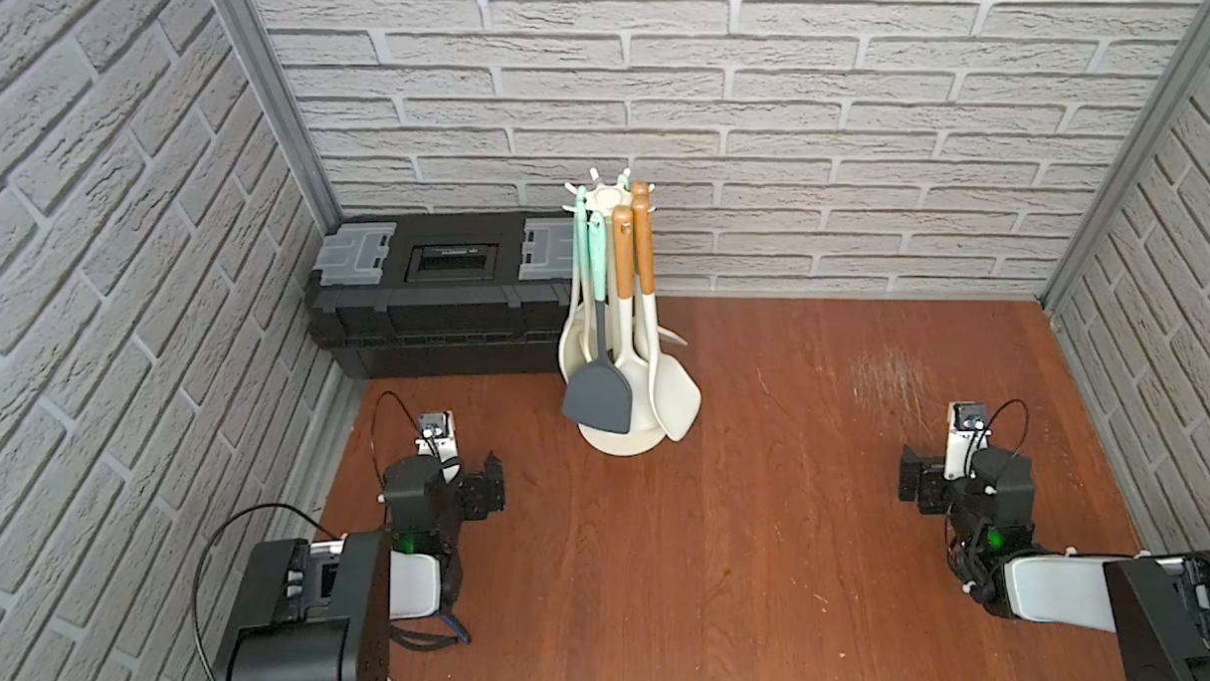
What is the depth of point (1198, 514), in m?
0.924
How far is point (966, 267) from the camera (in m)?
1.234
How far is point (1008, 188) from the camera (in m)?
1.108
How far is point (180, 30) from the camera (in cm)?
79.9
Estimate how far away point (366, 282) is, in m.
0.998
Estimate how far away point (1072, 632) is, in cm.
88.0
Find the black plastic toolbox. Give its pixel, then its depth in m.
(388, 296), 0.985 m
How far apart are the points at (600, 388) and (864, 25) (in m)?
0.571
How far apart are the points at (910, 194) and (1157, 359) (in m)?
0.416
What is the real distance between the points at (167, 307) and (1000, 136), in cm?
108.7
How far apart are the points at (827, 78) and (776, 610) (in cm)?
69.9
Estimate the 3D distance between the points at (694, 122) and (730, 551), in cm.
59.5
